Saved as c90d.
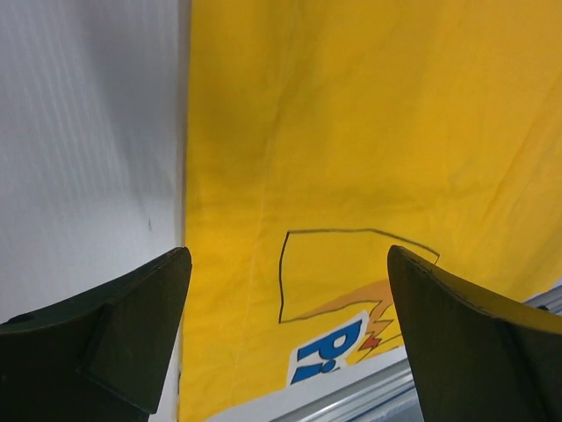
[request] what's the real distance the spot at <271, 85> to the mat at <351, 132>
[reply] roughly 0.056 m
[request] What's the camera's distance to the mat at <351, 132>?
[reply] Estimated at 0.188 m.
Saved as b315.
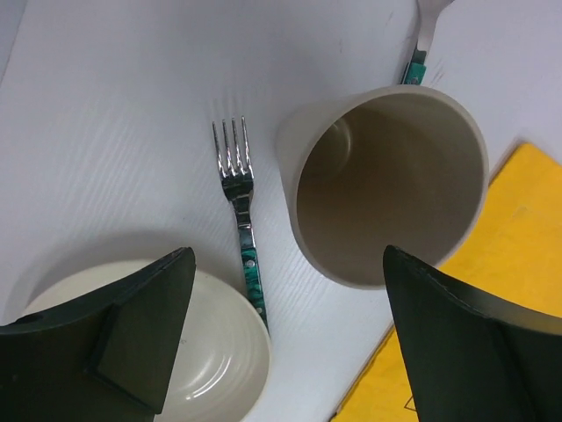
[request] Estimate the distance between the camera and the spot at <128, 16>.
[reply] 0.208 m, roughly.
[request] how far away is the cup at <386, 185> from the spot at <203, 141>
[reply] Around 0.128 m.
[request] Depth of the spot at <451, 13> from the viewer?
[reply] The camera is 0.239 m from the spot at <451, 13>.
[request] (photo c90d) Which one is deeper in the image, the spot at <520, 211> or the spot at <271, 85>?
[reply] The spot at <520, 211>, it's more distant.
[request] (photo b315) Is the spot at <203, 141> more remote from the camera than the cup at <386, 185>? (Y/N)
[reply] Y.
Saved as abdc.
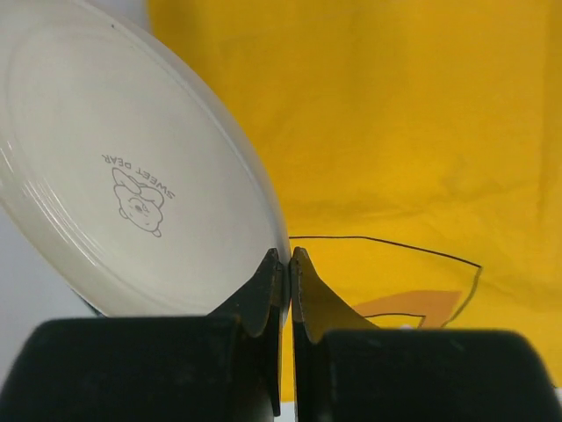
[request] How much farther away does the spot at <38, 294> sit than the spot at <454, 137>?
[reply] By about 0.091 m.
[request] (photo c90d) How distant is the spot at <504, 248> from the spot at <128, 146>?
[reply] It comes to 0.377 m.
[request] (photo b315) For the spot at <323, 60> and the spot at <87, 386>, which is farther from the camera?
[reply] I think the spot at <323, 60>.
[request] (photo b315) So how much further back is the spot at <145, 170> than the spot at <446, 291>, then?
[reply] 0.148 m more distance.
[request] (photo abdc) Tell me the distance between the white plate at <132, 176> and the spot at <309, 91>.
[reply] Around 0.138 m.
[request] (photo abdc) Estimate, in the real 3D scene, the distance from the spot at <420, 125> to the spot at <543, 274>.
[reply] Somewhere around 0.163 m.
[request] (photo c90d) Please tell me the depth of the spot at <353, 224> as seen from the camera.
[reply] Roughly 0.230 m from the viewpoint.
